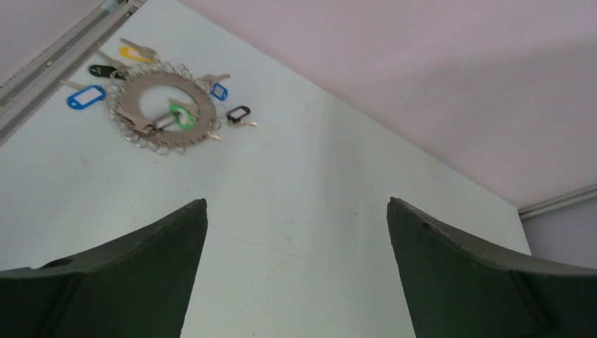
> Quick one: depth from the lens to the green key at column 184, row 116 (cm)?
46.0 centimetres
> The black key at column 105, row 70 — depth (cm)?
42.5 centimetres
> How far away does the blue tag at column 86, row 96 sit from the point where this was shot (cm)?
39.7 centimetres
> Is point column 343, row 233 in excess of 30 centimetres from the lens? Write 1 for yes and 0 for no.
1
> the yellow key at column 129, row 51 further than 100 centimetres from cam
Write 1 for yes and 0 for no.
0
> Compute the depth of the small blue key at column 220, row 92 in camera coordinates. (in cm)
51.7 centimetres
